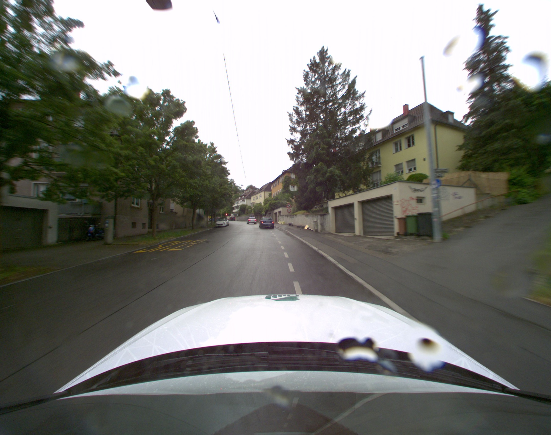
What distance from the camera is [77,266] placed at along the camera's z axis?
736cm

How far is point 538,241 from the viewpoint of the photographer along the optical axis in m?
4.03

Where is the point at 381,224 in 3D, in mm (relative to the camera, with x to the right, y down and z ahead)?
(6138, 504, 12341)

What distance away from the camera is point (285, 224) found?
31194 mm

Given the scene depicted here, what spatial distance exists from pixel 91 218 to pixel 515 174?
1160 inches

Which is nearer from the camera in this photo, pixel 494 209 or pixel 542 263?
pixel 542 263

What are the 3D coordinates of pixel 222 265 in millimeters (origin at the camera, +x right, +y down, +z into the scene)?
(-1803, 1547, 6537)

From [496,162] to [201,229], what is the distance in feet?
98.4

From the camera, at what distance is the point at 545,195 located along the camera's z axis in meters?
13.7

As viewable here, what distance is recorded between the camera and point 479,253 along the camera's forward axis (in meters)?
5.99

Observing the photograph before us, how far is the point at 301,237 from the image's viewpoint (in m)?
14.5

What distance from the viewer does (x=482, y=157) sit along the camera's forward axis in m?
15.3

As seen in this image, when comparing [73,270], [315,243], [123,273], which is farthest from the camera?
[315,243]

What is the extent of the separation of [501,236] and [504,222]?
9.14 feet

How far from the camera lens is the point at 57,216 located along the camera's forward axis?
12683mm

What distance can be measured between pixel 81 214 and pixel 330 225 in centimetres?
1859

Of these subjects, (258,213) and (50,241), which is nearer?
(50,241)

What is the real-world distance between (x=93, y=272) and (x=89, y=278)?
0.98 m

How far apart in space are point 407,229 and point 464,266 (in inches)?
193

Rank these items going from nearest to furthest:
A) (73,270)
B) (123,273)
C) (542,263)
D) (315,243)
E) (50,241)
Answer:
(542,263)
(123,273)
(73,270)
(315,243)
(50,241)

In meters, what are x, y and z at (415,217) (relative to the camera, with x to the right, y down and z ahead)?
(6.13, 0.05, 9.29)

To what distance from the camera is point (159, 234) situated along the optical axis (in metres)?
15.6

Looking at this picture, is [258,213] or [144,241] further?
[258,213]
